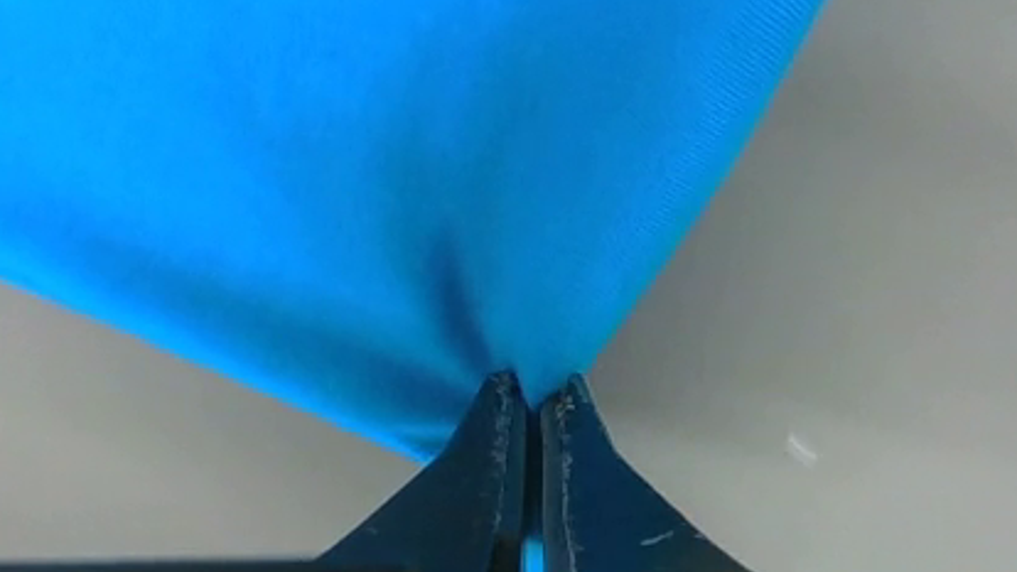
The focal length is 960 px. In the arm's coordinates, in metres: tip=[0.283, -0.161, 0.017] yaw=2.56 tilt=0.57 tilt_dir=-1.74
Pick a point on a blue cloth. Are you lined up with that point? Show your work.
Blue cloth: at (350, 30)
Spot straight below the gripper: (545, 384)
Offset right in the image ≈ -0.027 m
Offset up in the image ≈ 0.055 m
Image right, in the arm's axes = (cos(yaw), sin(yaw)) = (cos(2.56), sin(2.56)) = (-0.836, 0.549)
Image up, in the arm's axes = (-sin(yaw), cos(yaw)) = (-0.549, -0.836)
Move = offset right × image right + offset up × image up = -0.027 × (-0.836, 0.549) + 0.055 × (-0.549, -0.836) = (-0.008, -0.061) m
Goal = tip + move = (0.283, -0.161) + (-0.008, -0.061) = (0.275, -0.222) m
Distance to move = √((-0.008)² + (-0.061)²) = 0.062 m
Lined up (within 0.02 m)? 0.062 ≥ 0.02, so no
